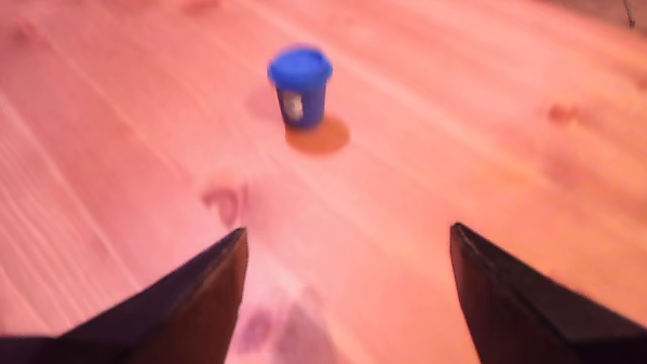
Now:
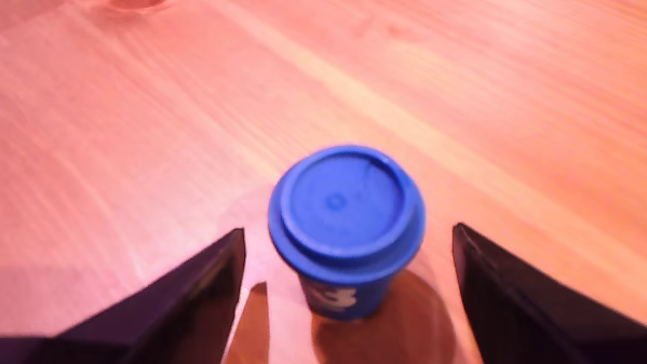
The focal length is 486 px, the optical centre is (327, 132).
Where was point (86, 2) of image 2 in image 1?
[174, 1]
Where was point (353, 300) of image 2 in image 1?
[301, 106]
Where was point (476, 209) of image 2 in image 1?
[372, 95]
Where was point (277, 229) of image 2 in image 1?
[270, 71]
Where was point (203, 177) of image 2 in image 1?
[238, 80]
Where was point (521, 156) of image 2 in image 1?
[402, 76]
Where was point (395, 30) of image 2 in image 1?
[351, 21]
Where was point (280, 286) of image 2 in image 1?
[272, 118]
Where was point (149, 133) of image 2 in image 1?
[211, 61]
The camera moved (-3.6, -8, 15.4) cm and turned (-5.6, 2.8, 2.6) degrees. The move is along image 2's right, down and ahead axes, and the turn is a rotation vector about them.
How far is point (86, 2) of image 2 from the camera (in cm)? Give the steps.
Match in image 1: (174, 1)
Lens distortion: small
With the camera's turn undone = (174, 1) rotated by (5.6, -2.8, -2.6) degrees = (135, -46)
Parallax in x = 135 - 86 = 49 px
Pixels from centre = 135 - 327 = -192 px
Depth = (focal length * move right - pixels from centre * move ahead) / parallax = (486 * (-3.6) - (-192) * 15.4) / 49 = (-1749.6 - (-2956.8)) / 49 = 1207.2 / 49 = 24.6 cm
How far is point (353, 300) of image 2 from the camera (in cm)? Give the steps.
Match in image 1: (301, 106)
Lens distortion: small
With the camera's turn undone = (301, 106) rotated by (5.6, -2.8, -2.6) degrees = (274, 60)
Parallax in y = 60 - 300 = -240 px
Pixels from centre = 60 - 132 = -72 px
Depth = (focal length * move down - pixels from centre * move ahead) / parallax = (486 * (-8) - (-72) * 15.4) / (-240) = (-3888 - (-1108.8)) / (-240) = -2779.2 / (-240) = 11.6 cm
